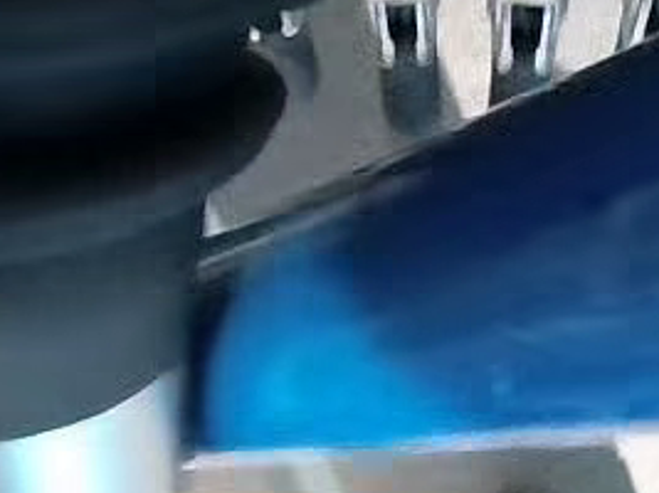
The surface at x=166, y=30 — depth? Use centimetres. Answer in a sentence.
The distance from the camera to the surface at x=166, y=30 is 6.4 centimetres.
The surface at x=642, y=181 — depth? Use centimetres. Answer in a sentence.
The distance from the camera to the surface at x=642, y=181 is 7.5 centimetres.
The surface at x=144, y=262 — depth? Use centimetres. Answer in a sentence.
The distance from the camera to the surface at x=144, y=262 is 8.2 centimetres.
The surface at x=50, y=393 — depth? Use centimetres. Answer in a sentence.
The distance from the camera to the surface at x=50, y=393 is 8.8 centimetres.
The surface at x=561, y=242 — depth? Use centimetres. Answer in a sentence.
The distance from the camera to the surface at x=561, y=242 is 8.2 centimetres.
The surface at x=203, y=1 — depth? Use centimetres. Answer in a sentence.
The distance from the camera to the surface at x=203, y=1 is 6.5 centimetres.
